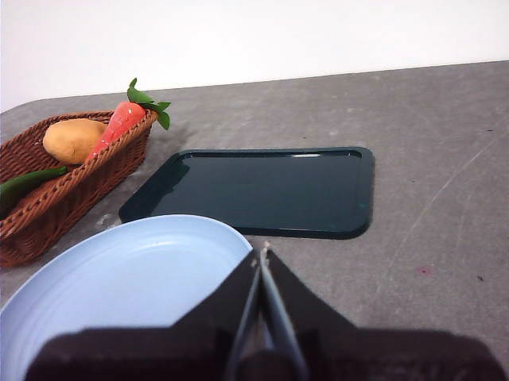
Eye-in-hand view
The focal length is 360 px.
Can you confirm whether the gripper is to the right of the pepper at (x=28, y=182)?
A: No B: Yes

B

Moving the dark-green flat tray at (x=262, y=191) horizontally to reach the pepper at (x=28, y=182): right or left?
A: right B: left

B

